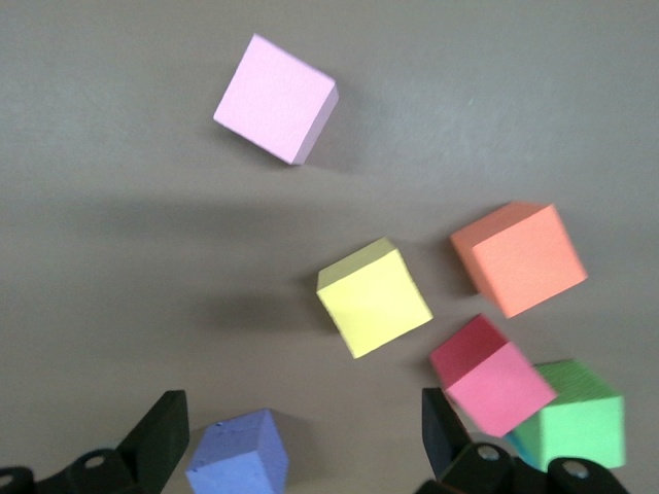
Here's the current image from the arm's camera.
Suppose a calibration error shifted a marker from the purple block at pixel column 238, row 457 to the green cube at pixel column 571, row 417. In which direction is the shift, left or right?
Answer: right
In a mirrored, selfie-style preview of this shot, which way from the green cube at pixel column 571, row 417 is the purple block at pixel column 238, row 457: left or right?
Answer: right
